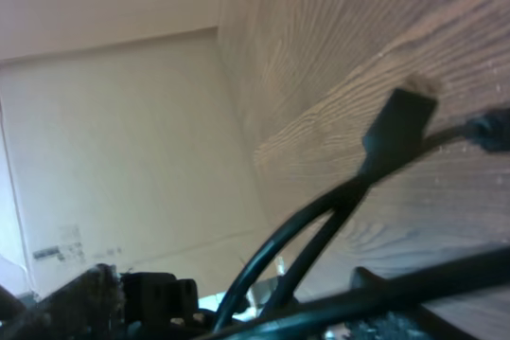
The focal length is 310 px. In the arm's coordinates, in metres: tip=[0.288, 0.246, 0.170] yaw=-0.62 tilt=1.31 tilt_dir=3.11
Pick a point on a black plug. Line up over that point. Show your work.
Black plug: at (504, 131)
Going straight down, the gripper lands: right of the image
Offset right in the image ~ -0.044 m
Offset up in the image ~ -0.043 m
Image right, in the arm's axes = (cos(yaw), sin(yaw)) = (cos(-0.62), sin(-0.62)) = (0.814, -0.581)
Image up, in the arm's axes = (-sin(yaw), cos(yaw)) = (0.581, 0.814)
Move = offset right * image right + offset up * image up = -0.044 * (0.814, -0.581) + (-0.043) * (0.581, 0.814) = (-0.061, -0.009) m
Target = tip + move = (0.288, 0.246) + (-0.061, -0.009) = (0.227, 0.237) m
Length of the move = sqrt((-0.061)**2 + (-0.009)**2) = 0.062 m
Lined up before moving (within 0.02 m)? 0.062 >= 0.02, so no
